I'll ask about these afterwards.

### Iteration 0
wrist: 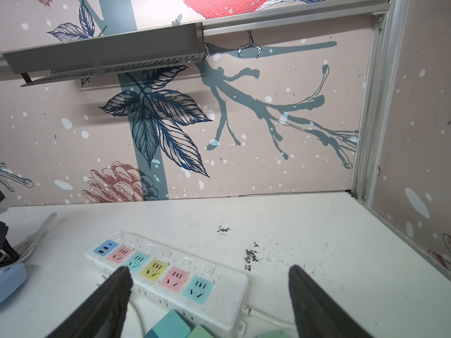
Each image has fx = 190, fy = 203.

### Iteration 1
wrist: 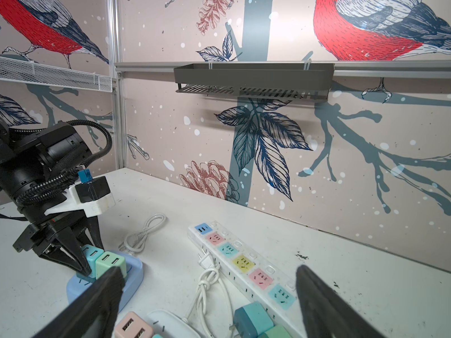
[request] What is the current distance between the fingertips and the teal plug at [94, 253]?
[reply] About 11.6 inches.

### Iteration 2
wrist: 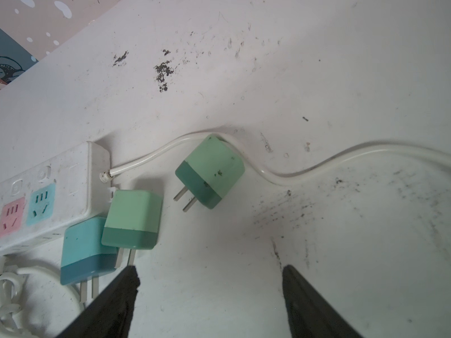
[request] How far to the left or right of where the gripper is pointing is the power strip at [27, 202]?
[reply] 7.5 inches left.

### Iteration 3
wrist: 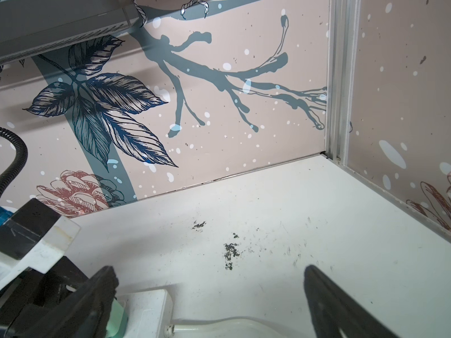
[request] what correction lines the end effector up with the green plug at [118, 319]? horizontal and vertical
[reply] 3.9 inches left, then 5.8 inches down.
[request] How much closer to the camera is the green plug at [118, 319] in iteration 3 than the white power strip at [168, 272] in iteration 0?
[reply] 3.7 inches.
